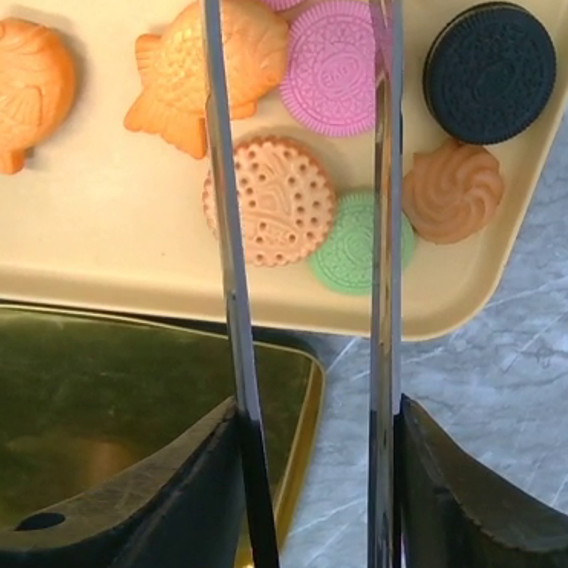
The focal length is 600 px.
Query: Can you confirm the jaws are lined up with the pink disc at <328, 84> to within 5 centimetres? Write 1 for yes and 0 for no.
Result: 1
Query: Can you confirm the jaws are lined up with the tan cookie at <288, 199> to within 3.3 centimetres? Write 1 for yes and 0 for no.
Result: 1
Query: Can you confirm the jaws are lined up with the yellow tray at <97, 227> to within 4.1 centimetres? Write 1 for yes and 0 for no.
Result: 0
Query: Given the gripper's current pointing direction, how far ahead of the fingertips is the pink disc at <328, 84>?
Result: 4.6 inches.
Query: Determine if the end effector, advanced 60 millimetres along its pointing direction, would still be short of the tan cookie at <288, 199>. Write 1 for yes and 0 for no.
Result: 1
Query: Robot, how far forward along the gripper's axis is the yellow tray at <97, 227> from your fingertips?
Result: 3.7 inches.
